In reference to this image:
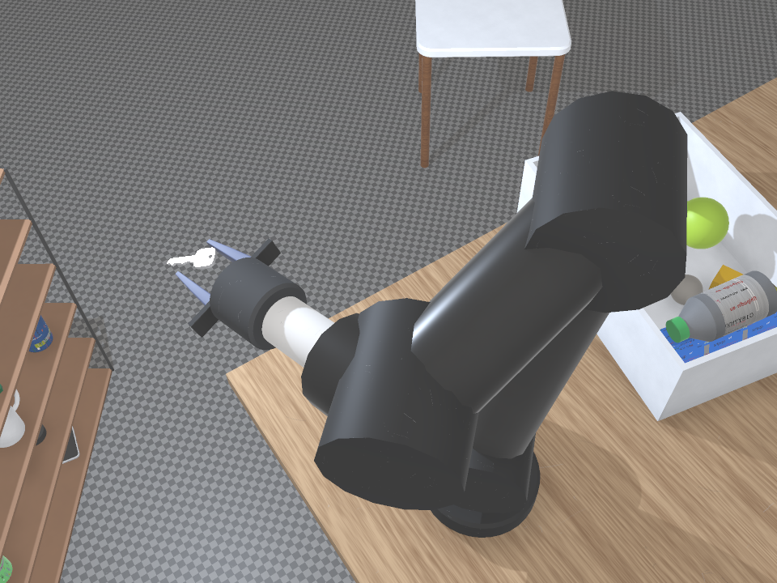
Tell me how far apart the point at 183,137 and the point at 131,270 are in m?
0.586

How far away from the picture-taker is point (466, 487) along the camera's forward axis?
0.864 metres

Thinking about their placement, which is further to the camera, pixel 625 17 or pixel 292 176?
pixel 625 17

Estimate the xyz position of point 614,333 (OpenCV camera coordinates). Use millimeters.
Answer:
(295, 54, 1060)

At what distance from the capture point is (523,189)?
1185 mm

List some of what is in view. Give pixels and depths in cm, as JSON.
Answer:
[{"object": "key", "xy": [198, 260], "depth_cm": 74.3}]

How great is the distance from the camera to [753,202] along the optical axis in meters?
1.107

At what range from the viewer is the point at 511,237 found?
56.1cm

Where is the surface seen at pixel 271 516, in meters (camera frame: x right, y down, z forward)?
(-0.279, 0.536, 1.937)

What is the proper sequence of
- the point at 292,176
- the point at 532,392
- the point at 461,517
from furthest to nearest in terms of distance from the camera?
the point at 292,176 > the point at 461,517 > the point at 532,392

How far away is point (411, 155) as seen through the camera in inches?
105.87

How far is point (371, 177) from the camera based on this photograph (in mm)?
2630

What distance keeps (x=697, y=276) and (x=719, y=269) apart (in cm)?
4.2

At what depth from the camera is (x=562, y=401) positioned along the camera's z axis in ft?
3.434

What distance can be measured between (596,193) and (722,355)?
20.41 inches

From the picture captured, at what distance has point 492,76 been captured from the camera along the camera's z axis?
2935 millimetres

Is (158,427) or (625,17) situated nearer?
(158,427)

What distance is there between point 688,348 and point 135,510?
4.676ft
